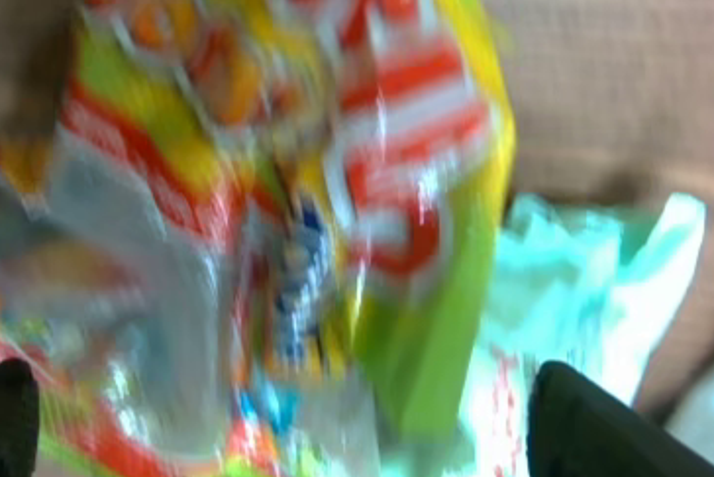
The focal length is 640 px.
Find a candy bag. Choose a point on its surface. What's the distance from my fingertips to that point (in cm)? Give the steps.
Where the fingertips would meet: pixel (268, 396), depth: about 9.5 cm
Candy bag: pixel (287, 97), depth: about 9.3 cm
Ahead = object depth - fingertip depth = 9.3 - 9.5 = -0.2 cm
Right of the fingertips: about 0.3 cm
Down from the fingertips: about -4.4 cm
Distance = sqrt(ahead^2 + right^2 + down^2) = sqrt((-0.2)^2 + 0.3^2 + (-4.4)^2) = 4.4 cm
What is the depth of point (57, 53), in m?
0.138
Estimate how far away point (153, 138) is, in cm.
9.8
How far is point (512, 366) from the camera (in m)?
0.145
